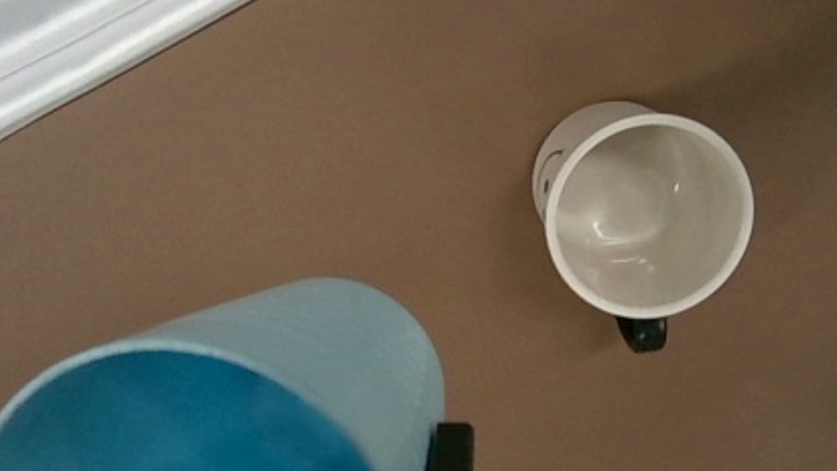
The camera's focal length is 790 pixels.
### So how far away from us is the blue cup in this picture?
0.173m

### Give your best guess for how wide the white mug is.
0.096m

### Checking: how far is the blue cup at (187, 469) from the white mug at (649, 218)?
0.310m

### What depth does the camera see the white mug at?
0.435m

